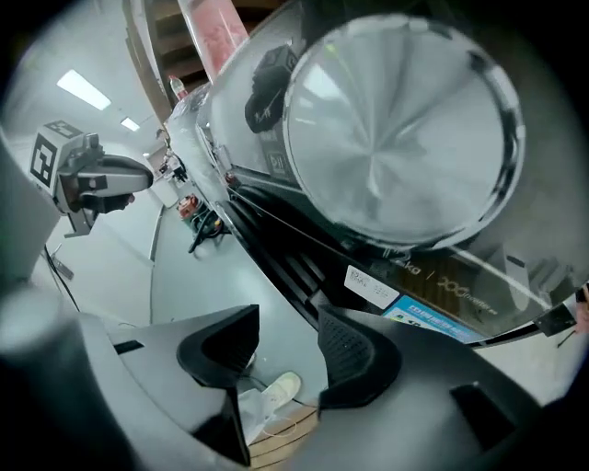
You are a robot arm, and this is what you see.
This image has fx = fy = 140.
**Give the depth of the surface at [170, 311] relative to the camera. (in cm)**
90.8cm.

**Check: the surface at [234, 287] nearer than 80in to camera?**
Yep.

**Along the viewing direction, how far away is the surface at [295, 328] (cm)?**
67.5cm.

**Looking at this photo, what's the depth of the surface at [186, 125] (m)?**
0.455m.

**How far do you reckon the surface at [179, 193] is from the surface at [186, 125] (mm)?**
3348mm.

